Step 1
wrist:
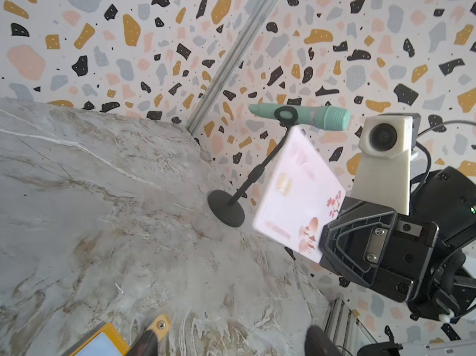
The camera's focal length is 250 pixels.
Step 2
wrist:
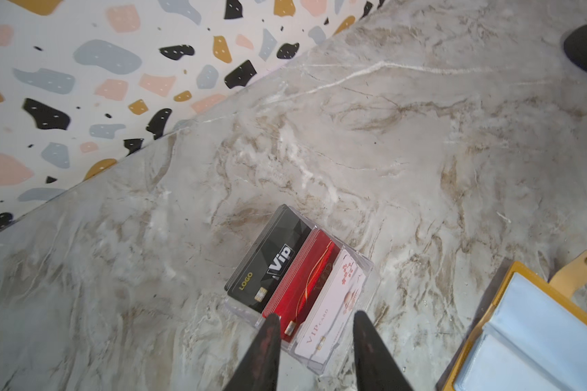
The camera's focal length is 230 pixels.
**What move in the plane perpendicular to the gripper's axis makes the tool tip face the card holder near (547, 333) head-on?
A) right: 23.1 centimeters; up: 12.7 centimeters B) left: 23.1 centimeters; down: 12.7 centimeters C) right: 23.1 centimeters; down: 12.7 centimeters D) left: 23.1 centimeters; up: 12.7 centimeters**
C) right: 23.1 centimeters; down: 12.7 centimeters

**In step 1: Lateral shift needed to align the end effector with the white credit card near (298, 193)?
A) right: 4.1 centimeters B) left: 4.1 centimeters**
A) right: 4.1 centimeters

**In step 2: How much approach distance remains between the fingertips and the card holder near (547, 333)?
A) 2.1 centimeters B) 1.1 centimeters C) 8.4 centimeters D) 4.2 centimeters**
C) 8.4 centimeters

